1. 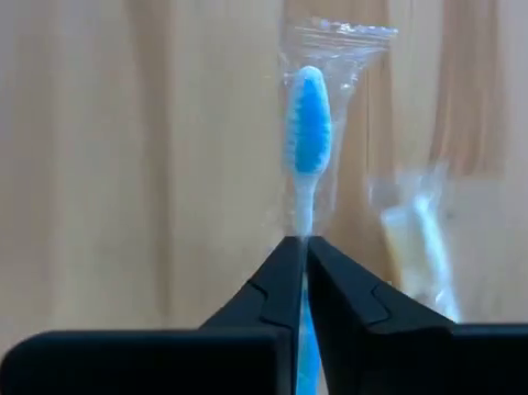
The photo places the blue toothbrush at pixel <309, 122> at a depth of 124 mm.
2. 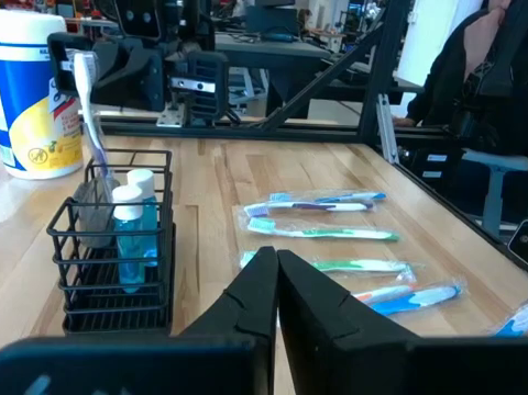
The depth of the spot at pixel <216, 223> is 417 mm.
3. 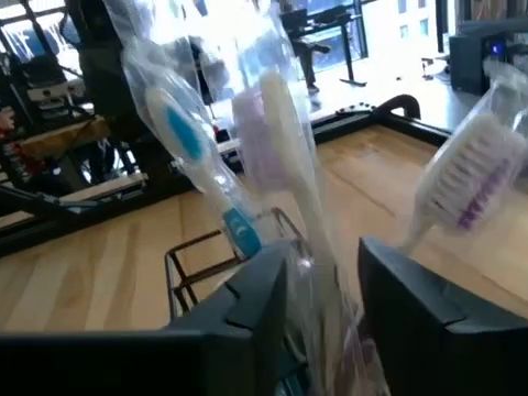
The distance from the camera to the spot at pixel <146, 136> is 519 mm.
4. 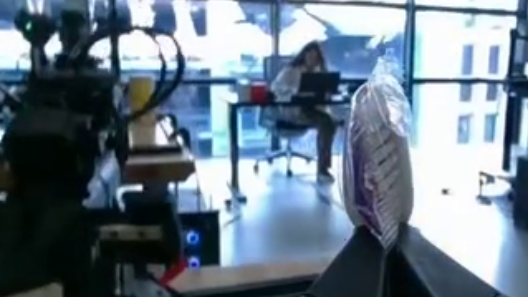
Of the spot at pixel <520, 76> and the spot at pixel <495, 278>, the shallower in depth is the spot at pixel <495, 278>.
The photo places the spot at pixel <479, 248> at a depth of 2946 mm.
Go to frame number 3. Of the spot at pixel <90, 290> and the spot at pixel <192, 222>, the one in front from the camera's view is the spot at pixel <90, 290>.
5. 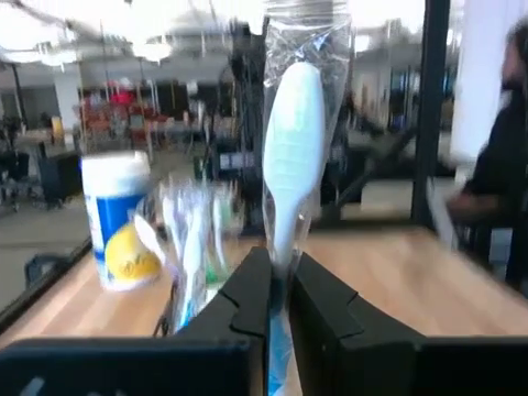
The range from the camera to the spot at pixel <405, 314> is 466 mm.
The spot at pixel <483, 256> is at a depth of 747 mm.
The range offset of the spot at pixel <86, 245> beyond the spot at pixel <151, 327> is 223 mm.
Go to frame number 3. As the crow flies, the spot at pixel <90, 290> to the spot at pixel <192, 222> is 132 mm.
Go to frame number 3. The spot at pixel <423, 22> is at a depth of 4194 mm.
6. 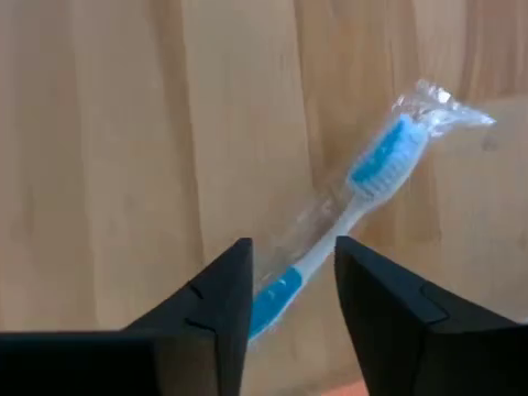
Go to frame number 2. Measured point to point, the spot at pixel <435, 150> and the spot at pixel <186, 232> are 582 mm apart.
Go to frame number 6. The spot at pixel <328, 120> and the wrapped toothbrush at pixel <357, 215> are 35 mm apart.
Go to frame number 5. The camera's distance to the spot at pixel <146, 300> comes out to 509 mm.
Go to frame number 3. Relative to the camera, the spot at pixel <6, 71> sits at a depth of 1491 mm.
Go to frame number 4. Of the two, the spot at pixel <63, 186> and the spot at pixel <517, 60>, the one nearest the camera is the spot at pixel <63, 186>.
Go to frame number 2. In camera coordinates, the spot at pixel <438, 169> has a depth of 772 mm.
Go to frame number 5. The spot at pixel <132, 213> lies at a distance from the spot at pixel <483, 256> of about 690 mm.
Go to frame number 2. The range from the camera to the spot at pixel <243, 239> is 395 mm.
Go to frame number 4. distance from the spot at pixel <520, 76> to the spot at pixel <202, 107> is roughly 2491 mm
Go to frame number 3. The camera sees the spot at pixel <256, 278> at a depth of 76 mm.
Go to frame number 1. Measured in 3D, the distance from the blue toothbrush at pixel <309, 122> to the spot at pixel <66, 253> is 103 mm.
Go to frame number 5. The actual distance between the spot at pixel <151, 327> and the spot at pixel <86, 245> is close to 310 mm.
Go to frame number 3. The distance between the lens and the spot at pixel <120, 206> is 536 mm.
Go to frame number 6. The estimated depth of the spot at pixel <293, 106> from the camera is 129 mm.
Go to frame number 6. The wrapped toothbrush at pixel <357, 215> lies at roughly 125 mm from the camera.
